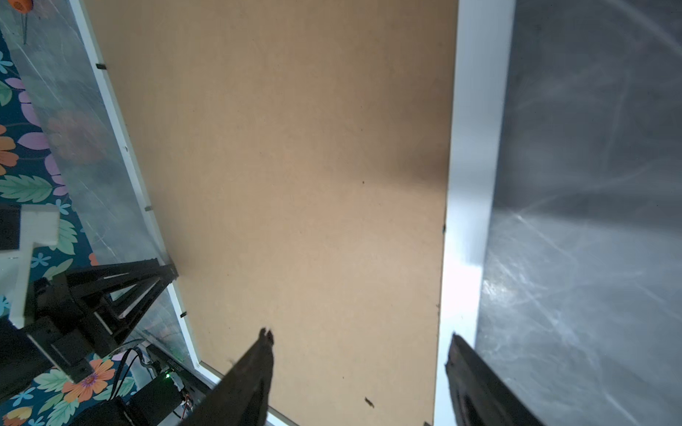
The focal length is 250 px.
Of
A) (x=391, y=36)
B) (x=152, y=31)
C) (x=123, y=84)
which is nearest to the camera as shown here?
(x=391, y=36)

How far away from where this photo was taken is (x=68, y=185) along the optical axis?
492 millimetres

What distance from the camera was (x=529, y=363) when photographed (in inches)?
5.43

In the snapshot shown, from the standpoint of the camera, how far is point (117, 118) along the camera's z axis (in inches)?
10.11

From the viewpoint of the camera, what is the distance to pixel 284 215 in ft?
0.588

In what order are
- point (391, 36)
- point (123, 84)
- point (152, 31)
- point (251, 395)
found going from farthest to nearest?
point (123, 84)
point (152, 31)
point (391, 36)
point (251, 395)

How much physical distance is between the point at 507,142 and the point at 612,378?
0.417 feet

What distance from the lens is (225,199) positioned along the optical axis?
210 millimetres

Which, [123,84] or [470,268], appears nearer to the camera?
[470,268]

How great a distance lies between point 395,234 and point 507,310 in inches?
3.01

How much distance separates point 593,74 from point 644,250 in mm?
74

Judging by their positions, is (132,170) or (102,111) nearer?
(132,170)

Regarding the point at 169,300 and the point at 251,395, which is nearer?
the point at 251,395

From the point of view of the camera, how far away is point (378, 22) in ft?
0.349

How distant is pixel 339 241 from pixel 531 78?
12.4cm

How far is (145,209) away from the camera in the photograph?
0.288 m

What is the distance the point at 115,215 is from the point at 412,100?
0.493 metres

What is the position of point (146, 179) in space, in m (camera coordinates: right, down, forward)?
(-0.206, -0.033, 0.276)

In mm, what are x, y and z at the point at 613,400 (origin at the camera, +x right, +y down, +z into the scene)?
(143, 93, 120)

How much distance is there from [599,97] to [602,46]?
0.69 inches

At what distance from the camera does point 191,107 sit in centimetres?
19.6

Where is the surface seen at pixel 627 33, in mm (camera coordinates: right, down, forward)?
(105, -62, 81)

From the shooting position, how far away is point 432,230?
0.124 m
